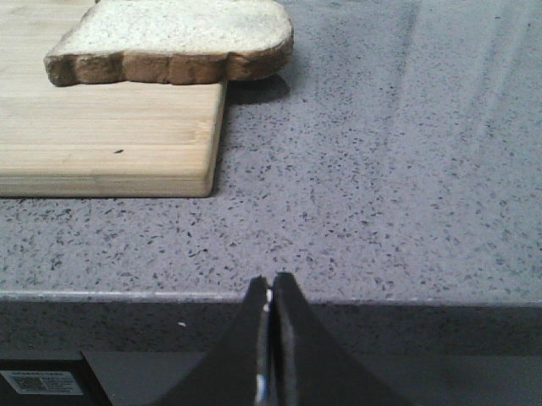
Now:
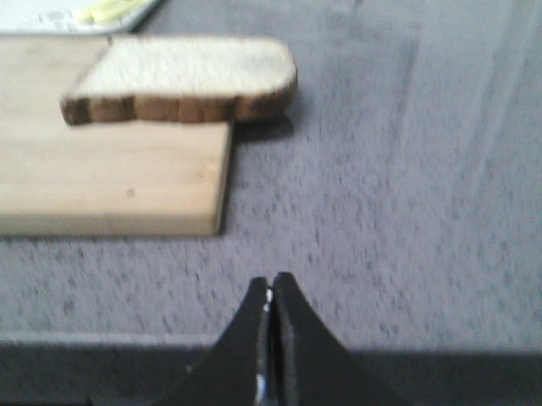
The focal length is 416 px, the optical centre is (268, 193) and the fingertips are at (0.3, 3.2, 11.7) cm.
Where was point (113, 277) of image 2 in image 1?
[102, 236]
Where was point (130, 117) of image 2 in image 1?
[119, 77]
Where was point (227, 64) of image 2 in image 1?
[219, 22]
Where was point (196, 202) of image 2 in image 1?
[188, 163]
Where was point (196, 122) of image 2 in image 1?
[188, 82]
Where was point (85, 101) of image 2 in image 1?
[71, 60]
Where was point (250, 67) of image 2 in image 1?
[243, 25]
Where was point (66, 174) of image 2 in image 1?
[51, 134]
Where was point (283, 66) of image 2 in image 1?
[278, 23]
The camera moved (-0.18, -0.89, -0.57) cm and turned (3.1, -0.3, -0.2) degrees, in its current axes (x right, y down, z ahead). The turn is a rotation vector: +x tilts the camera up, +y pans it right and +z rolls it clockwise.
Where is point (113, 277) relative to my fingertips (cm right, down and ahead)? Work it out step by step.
In image 1: (102, 236)
Lens distortion: small
Without the rotation = (102, 236) rotated by (-3.1, 0.3, 0.2) degrees = (103, 258)
Shift in y = 258 - 277 = -19 px
Pixels from centre = 258 - 193 = 65 px
Depth = (focal length × move down - pixels from centre × move ahead) / shift = (416 × (-0.89) - 65 × (-0.57)) / (-19) = (-370.24 - (-37.05)) / (-19) = -333.19 / (-19) = 17.5 cm
Right of the camera = (x - centre x) × depth / focal length = (113 - 268) × 17.5 / 416 = -6.5 cm
Down from the camera = (y - centre y) × depth / focal length = (277 - 193) × 17.5 / 416 = 3.5 cm
From the fingertips = (right, down, depth) - fingertips = (-6.5, 3.5, 17.5) - (0.3, 3.2, 11.7) = (-6.8, 0.3, 5.8) cm
Between the fingers? no
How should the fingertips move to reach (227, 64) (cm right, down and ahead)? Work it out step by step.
In image 1: (219, 22)
Lens distortion: small
Without the rotation = (219, 22) rotated by (-3.1, 0.3, 0.2) degrees = (223, 48)
Shift in y = 48 - 64 = -16 px
Pixels from centre = 48 - 193 = -145 px
Depth = (focal length × move down - pixels from centre × move ahead) / shift = (416 × (-0.89) - (-145) × (-0.57)) / (-16) = (-370.24 - 82.65) / (-16) = -452.89 / (-16) = 28.3 cm
Right of the camera = (x - centre x) × depth / focal length = (227 - 268) × 28.3 / 416 = -2.8 cm
Down from the camera = (y - centre y) × depth / focal length = (64 - 193) × 28.3 / 416 = -8.8 cm
From the fingertips = (right, down, depth) - fingertips = (-2.8, -8.8, 28.3) - (0.3, 3.2, 11.7) = (-3.1, -12.0, 16.6) cm
Between the fingers? no
